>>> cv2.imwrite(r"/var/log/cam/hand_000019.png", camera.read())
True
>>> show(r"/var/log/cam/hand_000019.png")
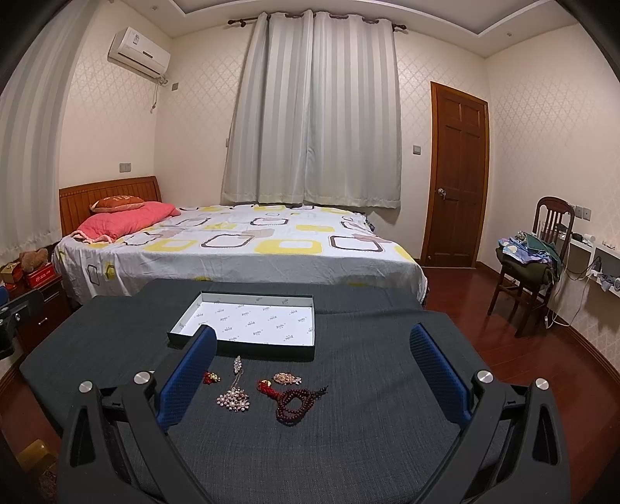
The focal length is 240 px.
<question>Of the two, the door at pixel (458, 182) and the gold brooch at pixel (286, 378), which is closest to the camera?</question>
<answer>The gold brooch</answer>
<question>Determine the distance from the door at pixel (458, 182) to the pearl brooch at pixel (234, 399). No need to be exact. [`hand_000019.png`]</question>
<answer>2.7 m</answer>
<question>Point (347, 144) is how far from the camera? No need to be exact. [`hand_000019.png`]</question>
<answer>2.0 m</answer>
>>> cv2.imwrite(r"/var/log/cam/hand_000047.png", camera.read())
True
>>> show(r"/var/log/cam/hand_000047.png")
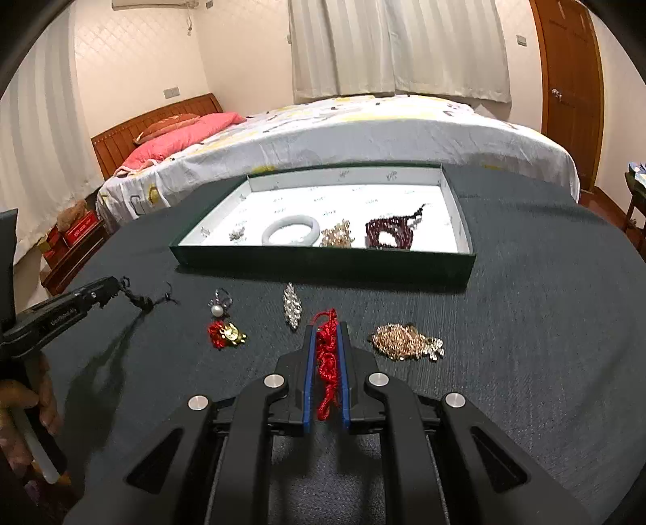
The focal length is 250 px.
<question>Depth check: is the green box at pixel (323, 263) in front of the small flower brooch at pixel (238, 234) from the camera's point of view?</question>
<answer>Yep</answer>
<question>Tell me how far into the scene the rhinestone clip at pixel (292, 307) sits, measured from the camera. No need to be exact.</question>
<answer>0.2 m</answer>
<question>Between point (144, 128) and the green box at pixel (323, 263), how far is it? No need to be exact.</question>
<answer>1.9 m</answer>
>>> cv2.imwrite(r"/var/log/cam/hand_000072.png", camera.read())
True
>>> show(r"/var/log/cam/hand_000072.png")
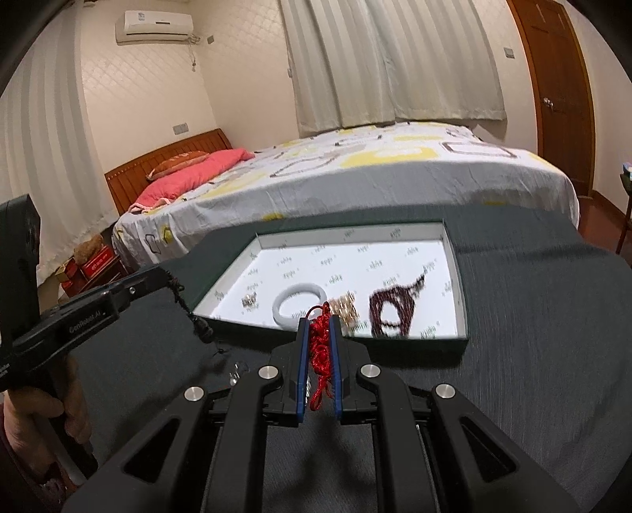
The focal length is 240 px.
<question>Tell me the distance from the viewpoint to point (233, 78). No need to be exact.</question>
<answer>1.7 m</answer>
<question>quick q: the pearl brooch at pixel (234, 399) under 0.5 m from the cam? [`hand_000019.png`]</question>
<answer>Yep</answer>
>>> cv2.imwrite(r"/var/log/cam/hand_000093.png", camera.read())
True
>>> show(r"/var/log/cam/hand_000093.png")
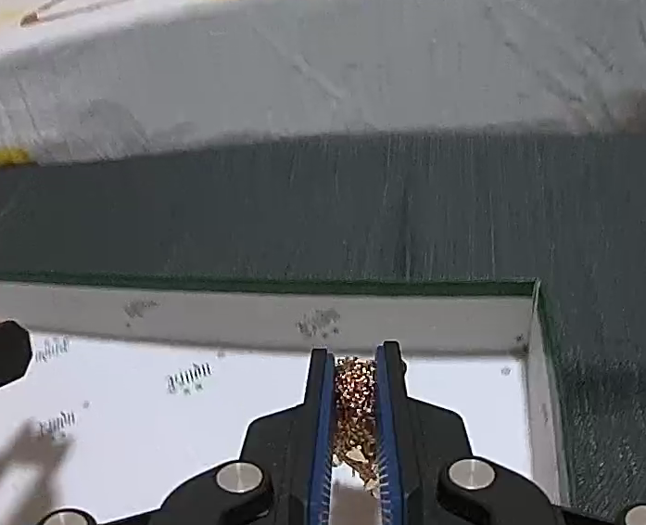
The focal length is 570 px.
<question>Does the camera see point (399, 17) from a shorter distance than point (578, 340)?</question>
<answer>Nope</answer>
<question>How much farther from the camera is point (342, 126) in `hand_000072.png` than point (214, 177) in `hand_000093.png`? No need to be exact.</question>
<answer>1.3 m</answer>
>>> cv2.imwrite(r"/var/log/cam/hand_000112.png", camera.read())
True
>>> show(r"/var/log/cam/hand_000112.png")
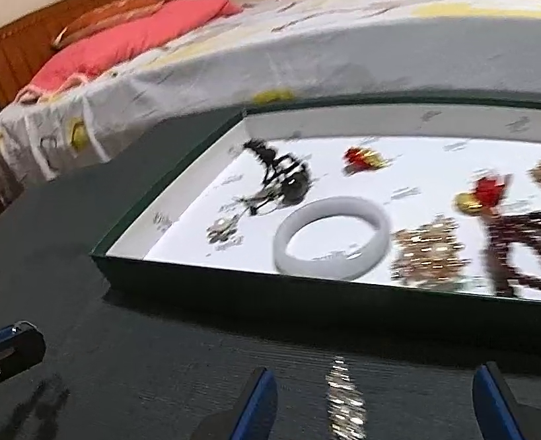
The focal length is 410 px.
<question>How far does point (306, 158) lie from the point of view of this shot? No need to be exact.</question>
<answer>0.3 m</answer>
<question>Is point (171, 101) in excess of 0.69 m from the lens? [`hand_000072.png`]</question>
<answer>Yep</answer>
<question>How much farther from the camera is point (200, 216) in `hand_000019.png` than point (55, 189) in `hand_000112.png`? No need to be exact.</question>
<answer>1.2 m</answer>
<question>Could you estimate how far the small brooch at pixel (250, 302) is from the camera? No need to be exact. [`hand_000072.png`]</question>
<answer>0.3 m</answer>
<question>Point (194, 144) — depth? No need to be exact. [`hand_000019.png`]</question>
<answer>2.0 m</answer>
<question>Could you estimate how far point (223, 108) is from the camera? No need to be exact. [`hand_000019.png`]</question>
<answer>1.9 m</answer>
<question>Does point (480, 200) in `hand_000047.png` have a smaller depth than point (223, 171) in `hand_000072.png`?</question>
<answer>Yep</answer>
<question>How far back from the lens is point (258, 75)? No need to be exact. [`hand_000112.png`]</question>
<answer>0.6 m</answer>
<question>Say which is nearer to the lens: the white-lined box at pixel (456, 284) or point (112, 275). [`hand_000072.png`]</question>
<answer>The white-lined box at pixel (456, 284)</answer>
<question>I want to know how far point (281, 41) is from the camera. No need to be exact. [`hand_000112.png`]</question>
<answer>0.6 m</answer>
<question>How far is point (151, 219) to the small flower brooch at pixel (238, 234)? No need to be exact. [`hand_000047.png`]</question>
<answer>0.4 m</answer>
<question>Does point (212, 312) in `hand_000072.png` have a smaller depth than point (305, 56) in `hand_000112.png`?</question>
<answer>Yep</answer>
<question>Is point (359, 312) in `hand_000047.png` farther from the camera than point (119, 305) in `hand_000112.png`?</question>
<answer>Nope</answer>
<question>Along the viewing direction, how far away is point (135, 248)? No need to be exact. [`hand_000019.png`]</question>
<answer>0.9 m</answer>
